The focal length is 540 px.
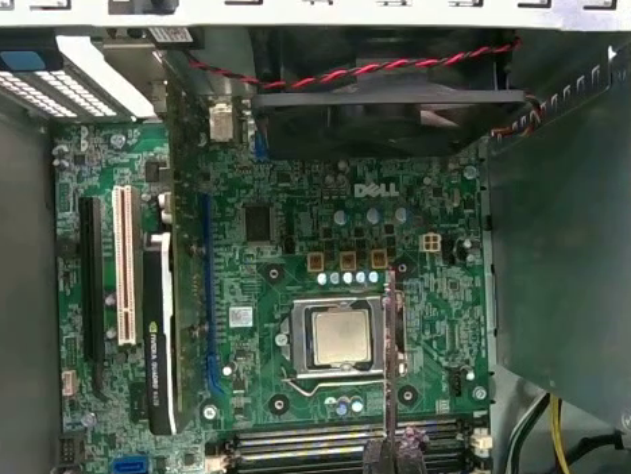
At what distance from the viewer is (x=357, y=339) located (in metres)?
0.30

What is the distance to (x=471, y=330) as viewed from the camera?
1.026 ft

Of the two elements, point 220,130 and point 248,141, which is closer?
point 220,130

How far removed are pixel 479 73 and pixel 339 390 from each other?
201mm

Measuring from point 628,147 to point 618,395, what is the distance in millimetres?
91

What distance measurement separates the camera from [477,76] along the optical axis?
0.572ft

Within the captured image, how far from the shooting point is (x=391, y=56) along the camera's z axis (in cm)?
17.1

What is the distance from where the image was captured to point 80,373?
30.5cm

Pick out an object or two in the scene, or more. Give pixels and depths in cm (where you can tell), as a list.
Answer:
- fan [375,111]
- CPU [341,334]: 30.5 cm
- grey power supply [630,261]: 18.1 cm
- green motherboard [442,274]: 31.3 cm

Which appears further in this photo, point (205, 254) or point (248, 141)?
point (248, 141)

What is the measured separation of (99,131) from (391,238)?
17.7 cm

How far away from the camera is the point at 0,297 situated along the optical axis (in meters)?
0.26

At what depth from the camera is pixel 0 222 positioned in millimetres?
263

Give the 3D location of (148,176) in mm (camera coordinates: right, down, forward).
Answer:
(-94, -34, 311)

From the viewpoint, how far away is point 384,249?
30.7 centimetres

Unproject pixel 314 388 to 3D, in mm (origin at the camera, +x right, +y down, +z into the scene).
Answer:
(0, 86, 304)

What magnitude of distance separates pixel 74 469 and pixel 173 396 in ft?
0.35

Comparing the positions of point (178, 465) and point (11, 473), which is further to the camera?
point (178, 465)
